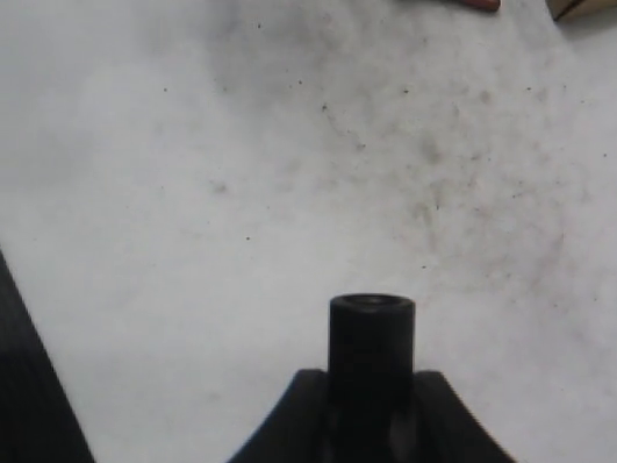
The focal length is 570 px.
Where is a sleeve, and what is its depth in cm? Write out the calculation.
Location: (372, 361)
Edge pixels: (328, 385), (413, 386)
Size in pixels = √((413 - 328)² + (386 - 385)²) = 85 px
Real size ≈ 1.7 cm
Depth = focal length × real size / size in pixels = 570 × 1.7 / 85 = 11.4 cm
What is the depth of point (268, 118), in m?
0.350
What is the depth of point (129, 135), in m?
0.334
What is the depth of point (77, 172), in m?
0.327
